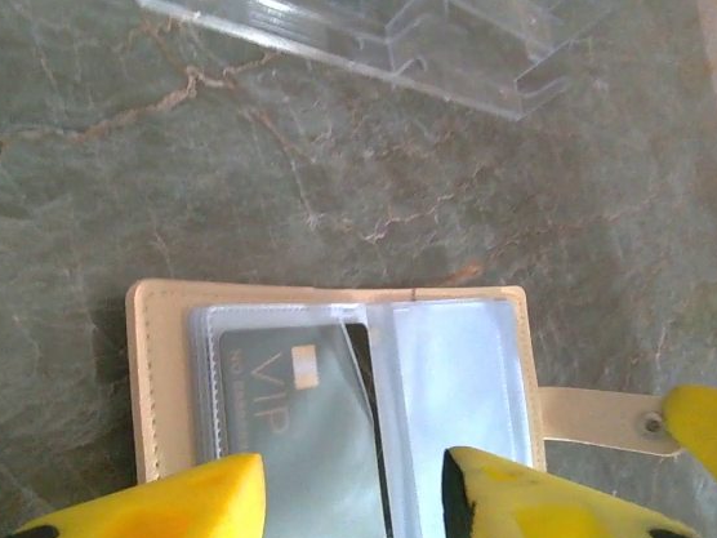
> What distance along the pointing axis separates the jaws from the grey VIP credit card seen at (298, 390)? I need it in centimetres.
Something like 3.8 cm.
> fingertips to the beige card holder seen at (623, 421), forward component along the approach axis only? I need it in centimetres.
The beige card holder seen at (623, 421): 8.7 cm.
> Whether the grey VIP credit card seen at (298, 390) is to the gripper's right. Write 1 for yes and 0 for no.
0
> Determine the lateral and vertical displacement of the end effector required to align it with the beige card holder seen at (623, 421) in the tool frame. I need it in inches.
It's 4.2 in right and 2.4 in down.
